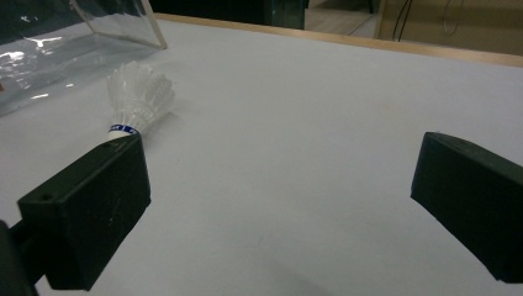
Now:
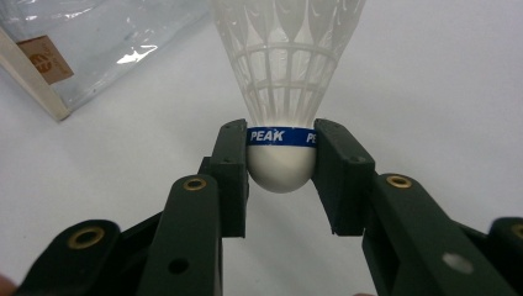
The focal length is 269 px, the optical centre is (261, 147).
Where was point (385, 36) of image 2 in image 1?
[224, 69]
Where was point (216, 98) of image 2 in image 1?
[106, 103]
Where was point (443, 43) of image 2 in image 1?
[256, 69]
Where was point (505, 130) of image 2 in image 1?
[277, 99]
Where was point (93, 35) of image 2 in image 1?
[30, 83]
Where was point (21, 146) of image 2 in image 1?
out of view
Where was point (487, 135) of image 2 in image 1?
[267, 102]
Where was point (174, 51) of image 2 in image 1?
[86, 86]
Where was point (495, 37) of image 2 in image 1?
[286, 65]
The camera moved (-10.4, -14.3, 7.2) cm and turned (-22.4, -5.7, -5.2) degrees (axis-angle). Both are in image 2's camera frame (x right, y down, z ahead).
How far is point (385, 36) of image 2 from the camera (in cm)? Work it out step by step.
In image 1: (224, 69)
Lens distortion: small
With the camera's turn undone = (224, 69) rotated by (22.4, 5.7, 5.2) degrees = (260, -69)
Shift in x = 260 - 385 = -125 px
Pixels from centre = 260 - 261 = -1 px
Depth = (focal length × move right - pixels from centre × move ahead) / shift = (269 × (-10.4) - (-1) × 7.2) / (-125) = (-2797.6 - (-7.2)) / (-125) = -2790.4 / (-125) = 22.3 cm
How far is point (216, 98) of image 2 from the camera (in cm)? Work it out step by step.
In image 1: (106, 103)
Lens distortion: small
With the camera's turn undone = (106, 103) rotated by (22.4, 5.7, 5.2) degrees = (128, -28)
Shift in y = -28 - 98 = -126 px
Pixels from centre = -28 - 147 = -175 px
Depth = (focal length × move down - pixels from centre × move ahead) / shift = (269 × (-14.3) - (-175) × 7.2) / (-126) = (-3846.7 - (-1260)) / (-126) = -2586.7 / (-126) = 20.5 cm
